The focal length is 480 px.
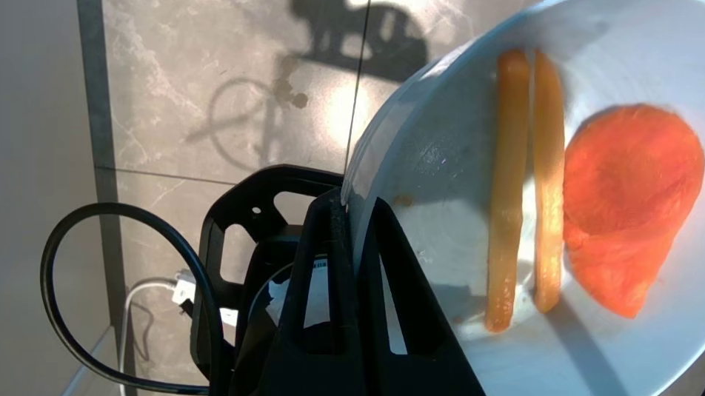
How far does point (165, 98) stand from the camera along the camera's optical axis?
0.711m

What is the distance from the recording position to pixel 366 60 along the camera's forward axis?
693mm

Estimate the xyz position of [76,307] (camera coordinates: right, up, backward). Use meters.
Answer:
(-0.395, -0.156, -0.647)

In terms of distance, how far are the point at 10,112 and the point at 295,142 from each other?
37.6 cm

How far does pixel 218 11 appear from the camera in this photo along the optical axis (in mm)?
663

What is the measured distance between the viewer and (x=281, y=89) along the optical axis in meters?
0.708

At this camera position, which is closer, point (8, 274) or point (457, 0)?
point (8, 274)

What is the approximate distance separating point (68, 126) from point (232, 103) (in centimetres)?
22.6

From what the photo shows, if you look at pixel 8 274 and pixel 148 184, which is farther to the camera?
pixel 148 184

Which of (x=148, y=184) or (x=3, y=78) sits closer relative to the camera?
(x=3, y=78)

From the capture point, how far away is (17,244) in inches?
19.74

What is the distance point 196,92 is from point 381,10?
0.286 metres

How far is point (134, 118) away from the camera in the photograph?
2.367 ft

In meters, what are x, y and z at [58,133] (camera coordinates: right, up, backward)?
(-0.358, 0.079, -0.563)

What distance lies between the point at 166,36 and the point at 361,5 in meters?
0.274

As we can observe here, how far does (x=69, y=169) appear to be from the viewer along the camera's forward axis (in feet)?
1.955

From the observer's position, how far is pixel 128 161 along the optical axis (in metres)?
0.748
